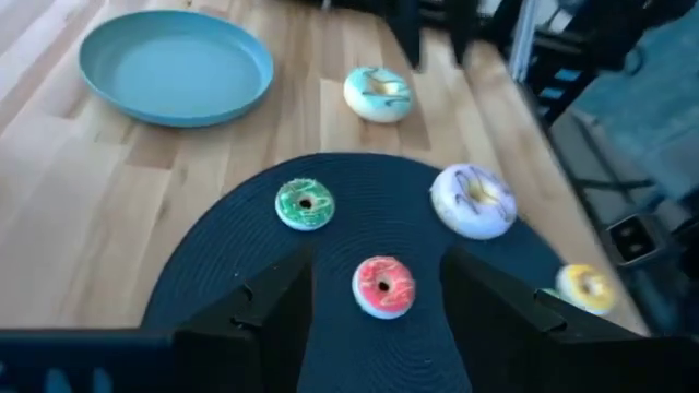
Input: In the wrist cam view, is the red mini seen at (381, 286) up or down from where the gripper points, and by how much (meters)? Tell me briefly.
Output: You need 0.106 meters down.
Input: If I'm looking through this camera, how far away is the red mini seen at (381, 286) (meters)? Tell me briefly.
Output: Close to 0.283 meters.
